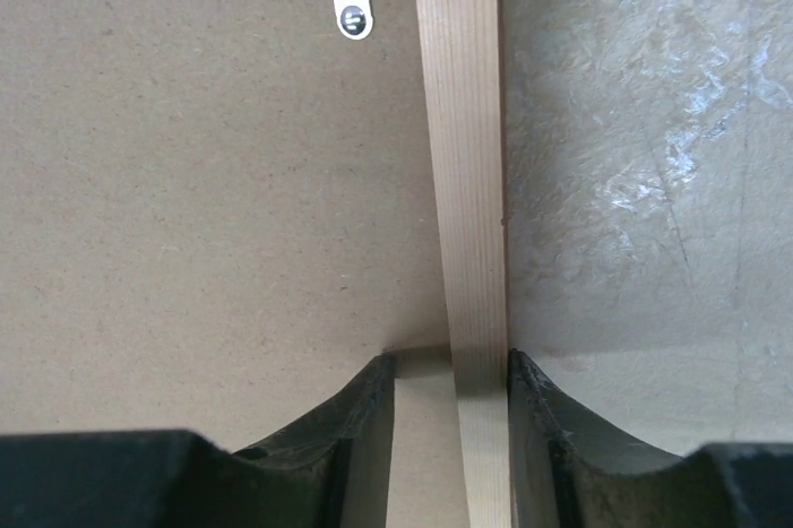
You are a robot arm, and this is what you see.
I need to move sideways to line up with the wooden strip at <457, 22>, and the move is 2 mm to the right.
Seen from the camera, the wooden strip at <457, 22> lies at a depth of 102 mm.
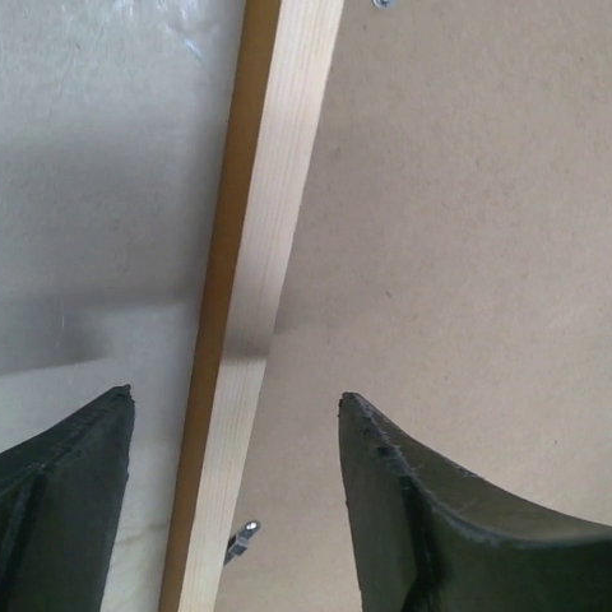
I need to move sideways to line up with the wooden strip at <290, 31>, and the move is 14 mm to the right.
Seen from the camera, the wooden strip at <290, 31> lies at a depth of 127 mm.
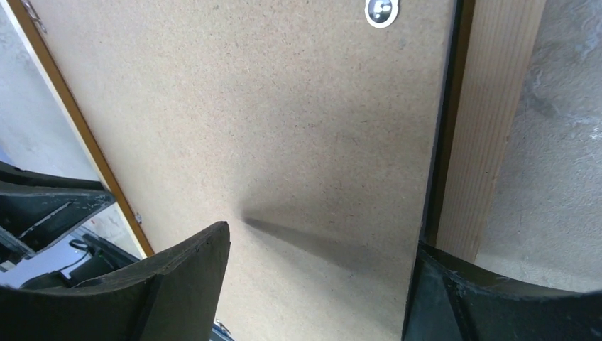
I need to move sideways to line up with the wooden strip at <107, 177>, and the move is 196 mm to the left.
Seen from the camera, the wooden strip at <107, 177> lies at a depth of 303 mm.
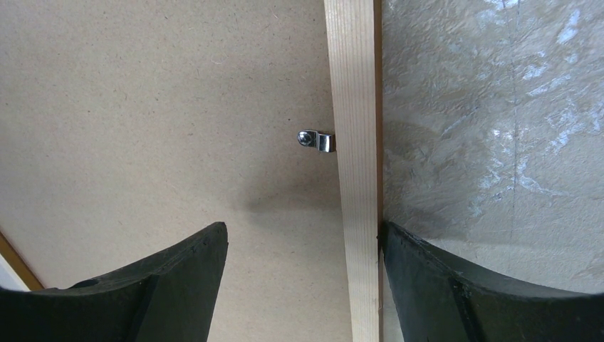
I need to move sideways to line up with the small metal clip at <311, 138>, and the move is 4 mm to the right.
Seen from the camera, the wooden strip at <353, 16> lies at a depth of 102 mm.
